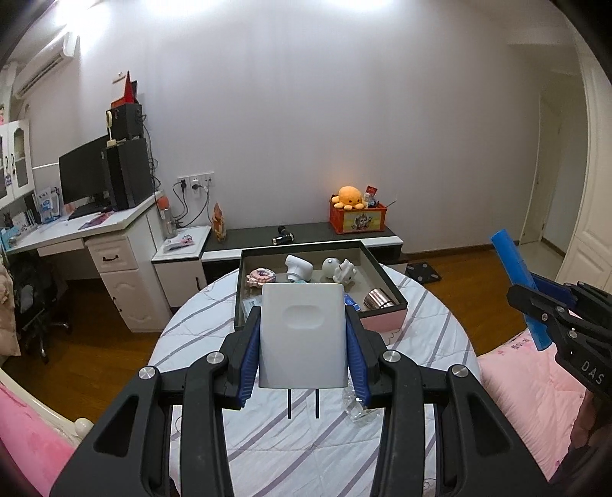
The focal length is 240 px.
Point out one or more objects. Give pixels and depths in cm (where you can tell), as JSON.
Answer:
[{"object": "clear bottle", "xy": [357, 406]}, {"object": "pink-walled tray", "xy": [383, 317], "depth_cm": 35.6}]

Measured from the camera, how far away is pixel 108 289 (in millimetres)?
987

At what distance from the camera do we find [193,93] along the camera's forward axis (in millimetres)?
1070

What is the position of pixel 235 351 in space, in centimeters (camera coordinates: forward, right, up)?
(7.9, -2.4, -3.7)

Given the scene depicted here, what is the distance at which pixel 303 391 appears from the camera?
284 mm

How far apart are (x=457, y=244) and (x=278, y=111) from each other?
1984mm

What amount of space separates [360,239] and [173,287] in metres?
1.146

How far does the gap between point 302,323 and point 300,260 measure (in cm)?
38.4

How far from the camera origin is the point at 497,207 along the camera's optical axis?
1831 millimetres

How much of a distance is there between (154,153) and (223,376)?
158.5 centimetres

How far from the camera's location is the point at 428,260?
1891mm

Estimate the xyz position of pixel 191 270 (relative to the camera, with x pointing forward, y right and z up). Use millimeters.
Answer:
(1196, -596, -104)

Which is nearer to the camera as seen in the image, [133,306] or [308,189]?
[133,306]

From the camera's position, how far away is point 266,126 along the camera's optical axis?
126.2cm

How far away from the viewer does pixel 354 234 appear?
1.421 m

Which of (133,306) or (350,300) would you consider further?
(133,306)

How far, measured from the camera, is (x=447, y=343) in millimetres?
330

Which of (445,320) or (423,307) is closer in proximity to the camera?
(445,320)
